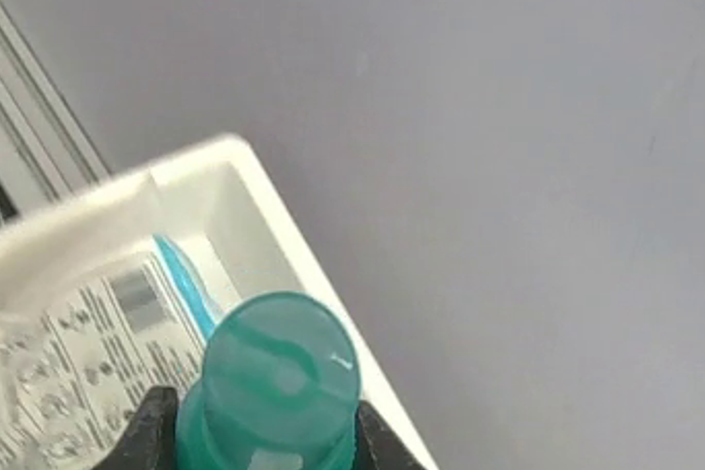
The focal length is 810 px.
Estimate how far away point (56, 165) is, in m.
0.572
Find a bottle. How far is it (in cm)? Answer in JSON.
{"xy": [264, 429], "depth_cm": 10.3}
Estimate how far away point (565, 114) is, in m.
0.230
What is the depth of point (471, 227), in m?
0.290
